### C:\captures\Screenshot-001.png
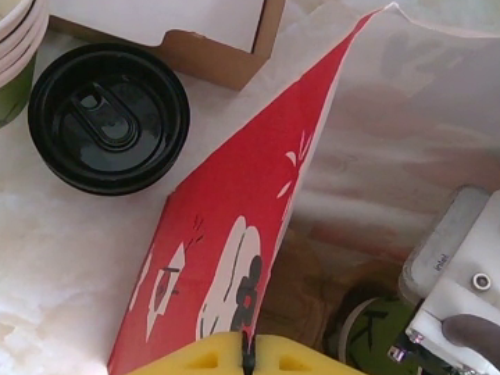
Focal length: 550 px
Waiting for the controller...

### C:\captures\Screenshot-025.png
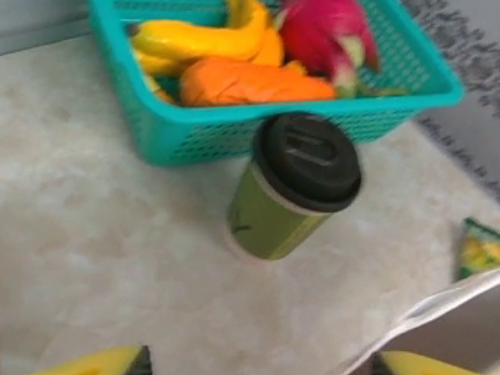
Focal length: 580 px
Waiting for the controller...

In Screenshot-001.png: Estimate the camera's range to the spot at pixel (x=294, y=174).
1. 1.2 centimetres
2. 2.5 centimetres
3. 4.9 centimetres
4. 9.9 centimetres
4. 9.9 centimetres
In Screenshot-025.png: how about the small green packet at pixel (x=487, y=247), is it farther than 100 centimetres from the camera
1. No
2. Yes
1. No
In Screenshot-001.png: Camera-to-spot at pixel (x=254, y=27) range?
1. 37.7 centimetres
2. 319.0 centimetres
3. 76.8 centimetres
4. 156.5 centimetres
1. 37.7 centimetres
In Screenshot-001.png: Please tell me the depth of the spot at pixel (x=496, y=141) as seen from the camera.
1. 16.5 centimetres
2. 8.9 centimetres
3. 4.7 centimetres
1. 16.5 centimetres
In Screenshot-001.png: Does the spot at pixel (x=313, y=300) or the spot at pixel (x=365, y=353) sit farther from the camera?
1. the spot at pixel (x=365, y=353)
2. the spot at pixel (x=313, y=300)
2. the spot at pixel (x=313, y=300)
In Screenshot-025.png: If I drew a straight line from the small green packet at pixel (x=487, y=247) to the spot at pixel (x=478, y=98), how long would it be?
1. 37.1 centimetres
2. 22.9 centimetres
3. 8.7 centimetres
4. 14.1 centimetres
2. 22.9 centimetres
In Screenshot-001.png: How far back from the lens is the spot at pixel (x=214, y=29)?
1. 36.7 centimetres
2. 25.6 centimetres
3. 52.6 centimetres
1. 36.7 centimetres
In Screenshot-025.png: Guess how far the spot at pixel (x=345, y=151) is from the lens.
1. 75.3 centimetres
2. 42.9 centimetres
2. 42.9 centimetres
